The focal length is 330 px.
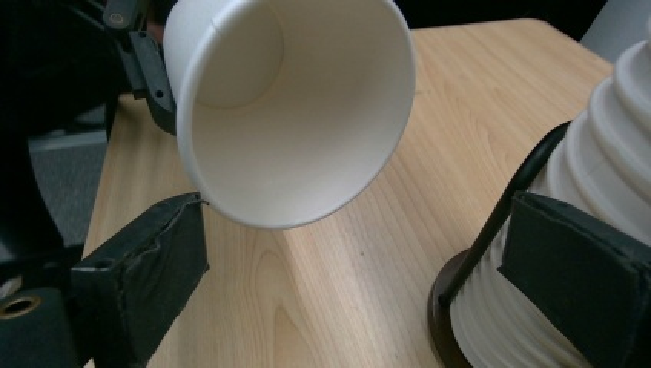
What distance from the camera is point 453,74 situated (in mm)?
406

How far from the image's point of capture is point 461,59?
432 mm

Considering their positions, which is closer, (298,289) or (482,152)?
(298,289)

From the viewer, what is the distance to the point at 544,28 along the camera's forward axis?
1.659ft

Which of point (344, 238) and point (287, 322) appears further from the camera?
point (344, 238)

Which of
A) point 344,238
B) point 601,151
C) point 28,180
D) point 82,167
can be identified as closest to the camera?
point 601,151

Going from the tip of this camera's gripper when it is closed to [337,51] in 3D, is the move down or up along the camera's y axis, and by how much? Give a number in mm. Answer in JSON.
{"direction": "up", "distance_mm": 65}

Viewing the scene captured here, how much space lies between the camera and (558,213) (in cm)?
7.6

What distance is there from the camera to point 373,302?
216mm

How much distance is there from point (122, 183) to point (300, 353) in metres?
0.202

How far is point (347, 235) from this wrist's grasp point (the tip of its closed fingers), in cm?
14.1

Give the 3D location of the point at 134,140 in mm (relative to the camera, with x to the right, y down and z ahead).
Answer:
(-179, -41, 312)

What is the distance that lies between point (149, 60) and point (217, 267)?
0.143 metres

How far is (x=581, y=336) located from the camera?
71 mm

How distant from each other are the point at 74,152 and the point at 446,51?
120.3cm

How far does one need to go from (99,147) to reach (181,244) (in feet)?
4.243

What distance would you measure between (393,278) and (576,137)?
0.148 m

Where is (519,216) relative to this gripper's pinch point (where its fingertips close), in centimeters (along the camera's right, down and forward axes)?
(4.2, 0.2, -2.5)

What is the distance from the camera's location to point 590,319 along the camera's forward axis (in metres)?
0.069

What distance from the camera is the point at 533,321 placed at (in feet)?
0.400

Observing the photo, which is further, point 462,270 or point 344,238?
point 344,238

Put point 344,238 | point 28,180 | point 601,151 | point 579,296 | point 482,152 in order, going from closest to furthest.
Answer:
1. point 579,296
2. point 601,151
3. point 344,238
4. point 482,152
5. point 28,180

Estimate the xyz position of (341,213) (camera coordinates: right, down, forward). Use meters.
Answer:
(0.013, 0.024, 0.263)

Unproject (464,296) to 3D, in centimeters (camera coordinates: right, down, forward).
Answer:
(7.6, 6.2, 18.1)

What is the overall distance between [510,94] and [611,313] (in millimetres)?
376

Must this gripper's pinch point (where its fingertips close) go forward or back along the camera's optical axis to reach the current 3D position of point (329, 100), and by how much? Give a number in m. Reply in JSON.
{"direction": "forward", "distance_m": 0.044}

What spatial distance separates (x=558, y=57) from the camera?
444mm
